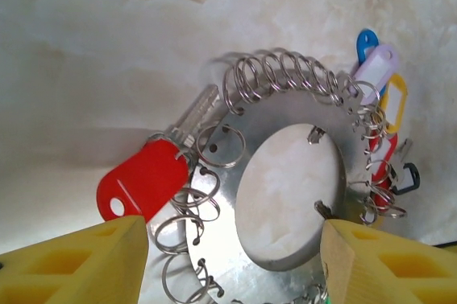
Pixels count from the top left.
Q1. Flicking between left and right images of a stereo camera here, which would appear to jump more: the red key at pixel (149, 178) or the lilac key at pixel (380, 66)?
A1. the red key

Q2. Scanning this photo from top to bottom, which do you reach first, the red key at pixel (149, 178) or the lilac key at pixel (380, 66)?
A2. the lilac key

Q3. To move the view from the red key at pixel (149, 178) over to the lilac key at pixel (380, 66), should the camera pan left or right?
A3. right

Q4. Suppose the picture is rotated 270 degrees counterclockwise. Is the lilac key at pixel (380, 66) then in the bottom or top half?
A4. bottom

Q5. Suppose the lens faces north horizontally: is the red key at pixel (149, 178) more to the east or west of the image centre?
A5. west

